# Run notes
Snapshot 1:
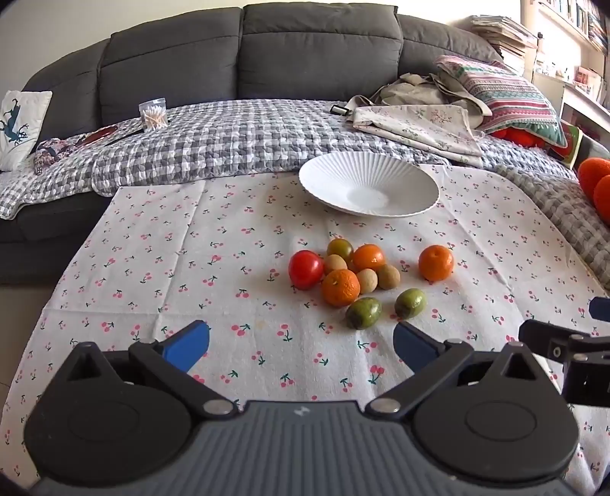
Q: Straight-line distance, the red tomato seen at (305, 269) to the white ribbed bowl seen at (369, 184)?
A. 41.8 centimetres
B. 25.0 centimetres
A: B
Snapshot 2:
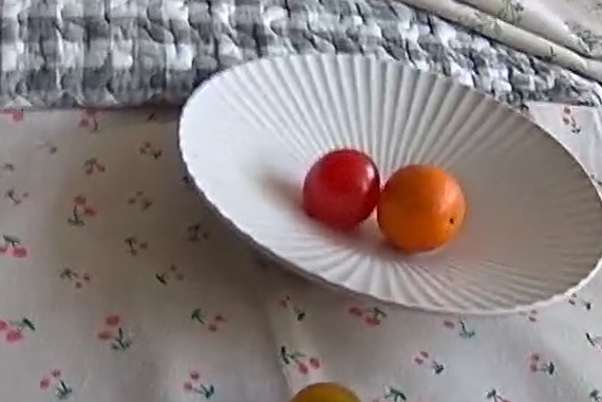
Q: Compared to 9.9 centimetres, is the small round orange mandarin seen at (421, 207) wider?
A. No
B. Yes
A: A
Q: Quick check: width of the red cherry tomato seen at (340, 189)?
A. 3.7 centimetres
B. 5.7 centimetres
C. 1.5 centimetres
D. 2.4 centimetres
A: A
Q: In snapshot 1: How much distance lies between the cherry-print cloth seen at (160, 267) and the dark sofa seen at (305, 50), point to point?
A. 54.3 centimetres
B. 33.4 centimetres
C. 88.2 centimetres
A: C
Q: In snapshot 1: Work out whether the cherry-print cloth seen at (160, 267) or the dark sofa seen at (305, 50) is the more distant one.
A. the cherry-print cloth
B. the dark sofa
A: B
